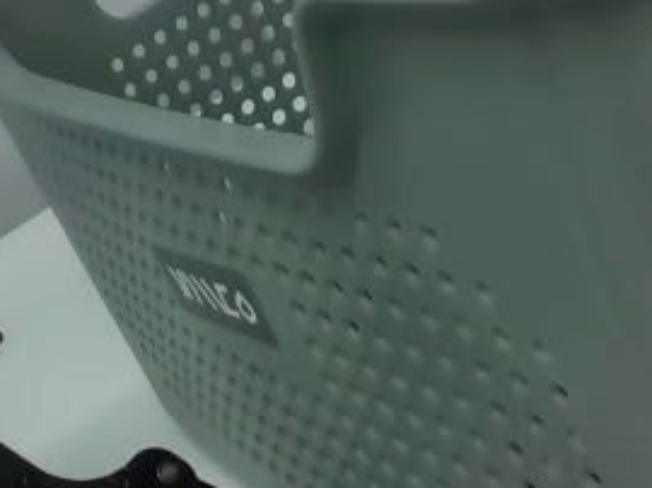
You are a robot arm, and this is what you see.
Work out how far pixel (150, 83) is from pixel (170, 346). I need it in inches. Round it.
Best guess: 5 inches.
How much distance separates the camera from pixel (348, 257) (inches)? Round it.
I'd estimate 12 inches.
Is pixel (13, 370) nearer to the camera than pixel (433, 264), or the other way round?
Pixel (433, 264) is in front.
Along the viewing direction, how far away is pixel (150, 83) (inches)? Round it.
It's about 21 inches away.
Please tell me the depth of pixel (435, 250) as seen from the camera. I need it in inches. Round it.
It's roughly 11 inches from the lens.
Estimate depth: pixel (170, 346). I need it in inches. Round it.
Depth: 18 inches.
